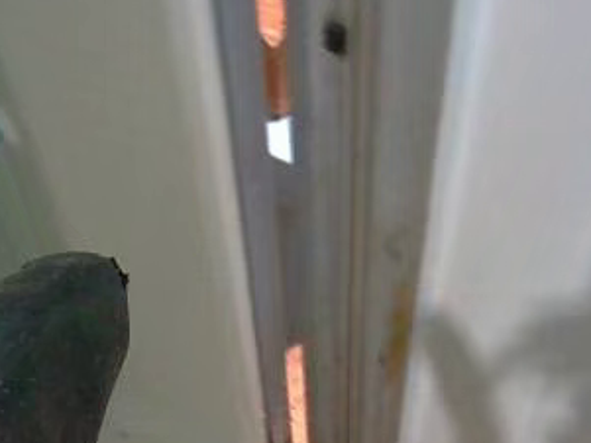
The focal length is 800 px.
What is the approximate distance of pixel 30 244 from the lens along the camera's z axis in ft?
1.05

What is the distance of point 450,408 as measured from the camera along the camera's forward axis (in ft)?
1.01

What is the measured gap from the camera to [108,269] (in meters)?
0.10

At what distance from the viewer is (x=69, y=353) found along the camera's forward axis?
0.08 meters
